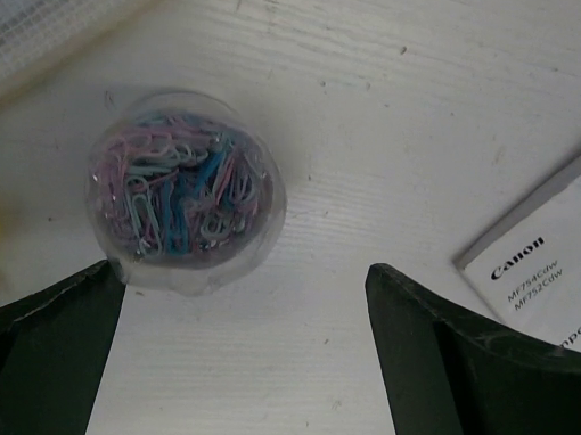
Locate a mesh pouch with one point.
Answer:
[17, 2]

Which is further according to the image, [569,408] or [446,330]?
[446,330]

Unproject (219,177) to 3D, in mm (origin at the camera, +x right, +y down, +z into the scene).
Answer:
(-23, -13, 142)

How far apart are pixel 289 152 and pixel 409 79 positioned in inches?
2.20

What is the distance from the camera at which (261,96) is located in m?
0.170

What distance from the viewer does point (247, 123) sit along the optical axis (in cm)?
17.3

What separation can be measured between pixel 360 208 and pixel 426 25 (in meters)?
0.077

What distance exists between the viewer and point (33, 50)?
5.40 inches

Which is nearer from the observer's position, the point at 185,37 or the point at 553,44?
the point at 185,37

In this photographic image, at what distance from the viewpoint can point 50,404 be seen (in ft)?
0.318

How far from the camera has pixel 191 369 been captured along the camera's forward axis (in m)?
0.211

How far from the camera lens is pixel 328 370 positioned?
232 mm

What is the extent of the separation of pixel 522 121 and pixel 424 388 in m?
0.149

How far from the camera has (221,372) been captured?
0.216 m

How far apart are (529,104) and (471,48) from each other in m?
0.040

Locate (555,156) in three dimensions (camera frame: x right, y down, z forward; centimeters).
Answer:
(12.2, -2.8, 21.5)

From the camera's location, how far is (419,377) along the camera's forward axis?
103 millimetres

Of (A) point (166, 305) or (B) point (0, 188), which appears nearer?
(B) point (0, 188)
